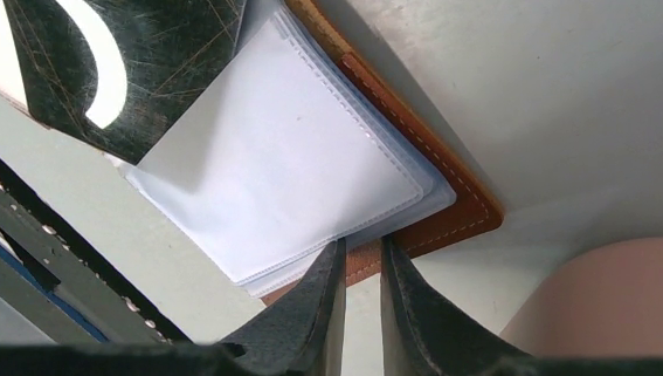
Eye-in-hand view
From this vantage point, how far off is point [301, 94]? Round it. about 0.12 m
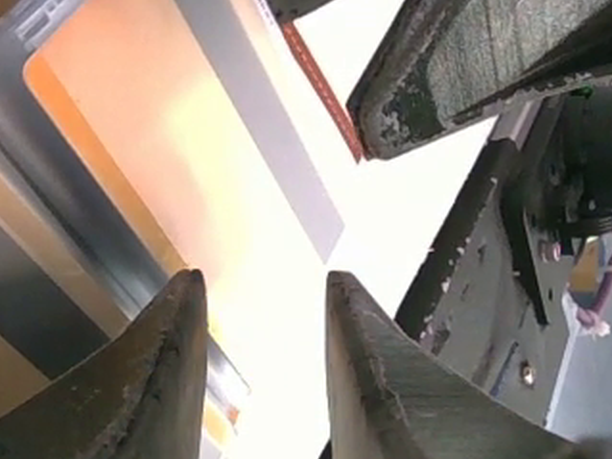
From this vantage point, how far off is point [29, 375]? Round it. about 0.13 m
